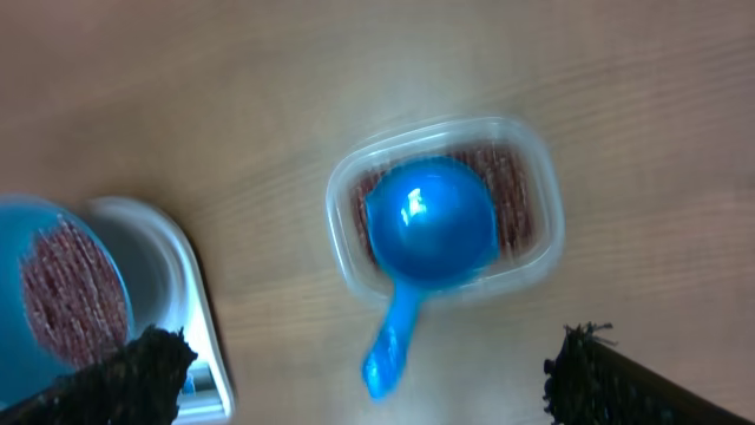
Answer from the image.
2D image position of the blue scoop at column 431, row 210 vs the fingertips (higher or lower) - higher
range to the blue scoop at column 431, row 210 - 28.3 cm
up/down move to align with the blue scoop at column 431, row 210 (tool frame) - down 4.6 cm
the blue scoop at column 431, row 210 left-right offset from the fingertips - right 4.1 cm
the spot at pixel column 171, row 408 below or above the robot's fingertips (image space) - below
